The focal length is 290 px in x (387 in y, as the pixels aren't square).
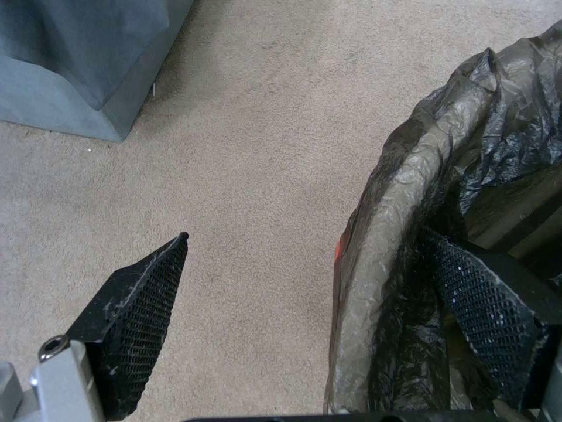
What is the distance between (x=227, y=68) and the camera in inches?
20.19

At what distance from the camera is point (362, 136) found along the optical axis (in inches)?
16.84

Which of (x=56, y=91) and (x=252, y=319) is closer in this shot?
(x=252, y=319)

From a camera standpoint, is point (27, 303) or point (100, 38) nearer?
point (100, 38)

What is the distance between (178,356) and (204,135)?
0.831 feet

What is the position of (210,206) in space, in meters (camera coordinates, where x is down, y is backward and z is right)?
(-0.008, -0.411, -0.100)

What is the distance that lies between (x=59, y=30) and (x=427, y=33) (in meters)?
0.53

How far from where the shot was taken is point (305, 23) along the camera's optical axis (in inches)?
21.02

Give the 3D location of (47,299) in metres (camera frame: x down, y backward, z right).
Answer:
(0.087, -0.384, -0.315)

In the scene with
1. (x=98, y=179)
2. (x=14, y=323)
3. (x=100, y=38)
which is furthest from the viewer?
(x=98, y=179)

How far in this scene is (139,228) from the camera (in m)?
0.41

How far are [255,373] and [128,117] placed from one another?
1.201 ft

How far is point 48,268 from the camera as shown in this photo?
40.3 cm

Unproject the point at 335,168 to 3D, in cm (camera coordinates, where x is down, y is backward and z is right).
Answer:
(-4.9, -41.3, 7.8)

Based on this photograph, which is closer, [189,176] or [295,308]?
[295,308]

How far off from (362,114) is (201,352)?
0.34 m

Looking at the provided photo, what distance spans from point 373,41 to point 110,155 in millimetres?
464

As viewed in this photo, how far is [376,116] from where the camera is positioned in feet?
1.44

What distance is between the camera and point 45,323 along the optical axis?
1.219 feet

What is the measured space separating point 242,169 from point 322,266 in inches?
6.41

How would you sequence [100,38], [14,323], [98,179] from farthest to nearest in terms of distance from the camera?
1. [98,179]
2. [14,323]
3. [100,38]

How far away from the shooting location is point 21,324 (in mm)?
374

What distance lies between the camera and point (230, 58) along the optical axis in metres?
0.52
